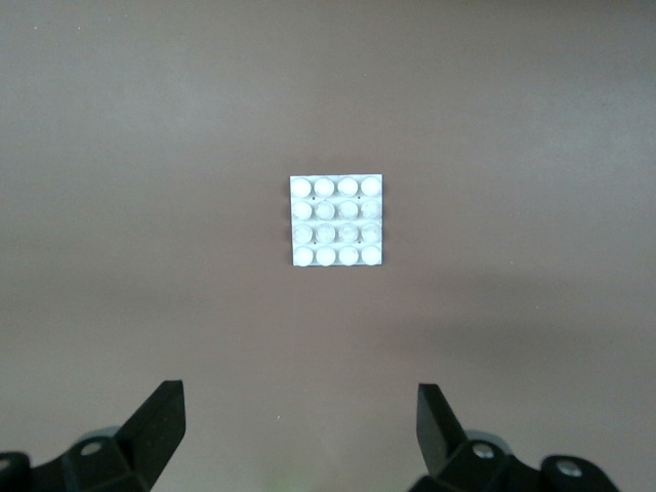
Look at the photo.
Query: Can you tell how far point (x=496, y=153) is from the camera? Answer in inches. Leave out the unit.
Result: 21.2
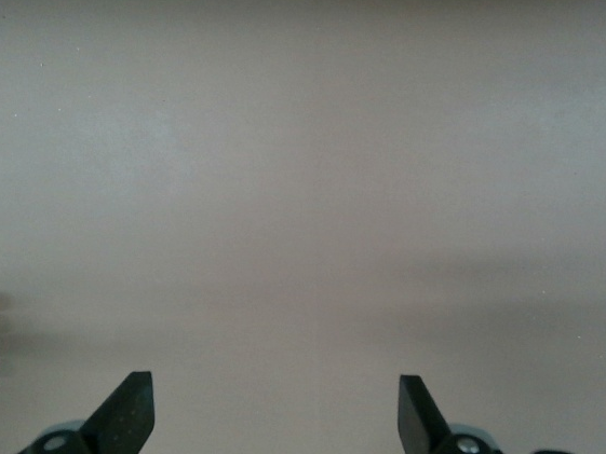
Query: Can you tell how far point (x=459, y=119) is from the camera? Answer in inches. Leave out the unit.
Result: 20.7
